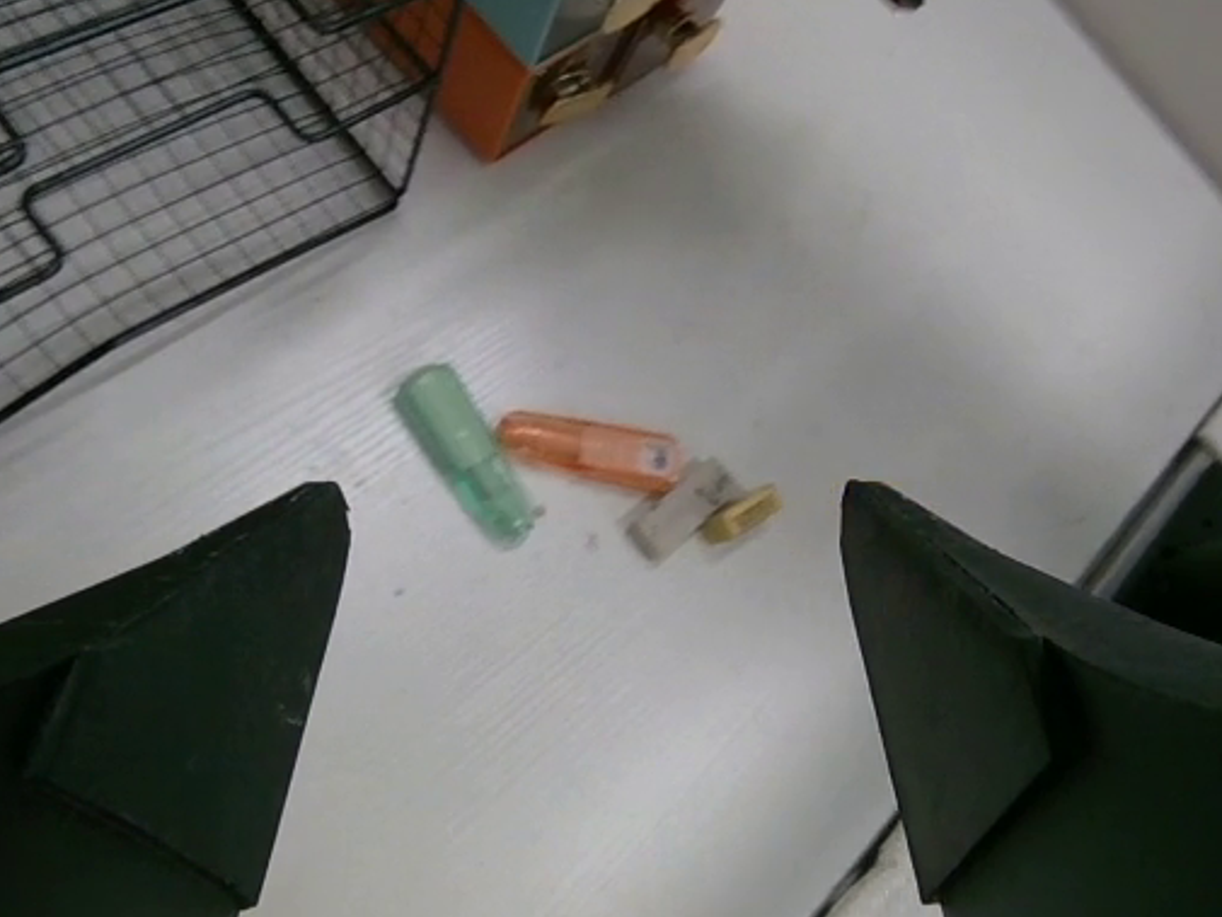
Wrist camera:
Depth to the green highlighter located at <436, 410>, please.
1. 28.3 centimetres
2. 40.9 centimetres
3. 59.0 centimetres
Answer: 2
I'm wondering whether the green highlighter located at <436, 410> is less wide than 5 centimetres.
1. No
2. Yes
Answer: 2
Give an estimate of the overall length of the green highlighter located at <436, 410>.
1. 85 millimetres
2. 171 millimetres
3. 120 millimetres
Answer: 1
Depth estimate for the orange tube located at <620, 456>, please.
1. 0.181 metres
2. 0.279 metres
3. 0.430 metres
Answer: 3
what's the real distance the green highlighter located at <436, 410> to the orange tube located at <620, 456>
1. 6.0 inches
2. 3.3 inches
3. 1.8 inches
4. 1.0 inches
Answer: 2
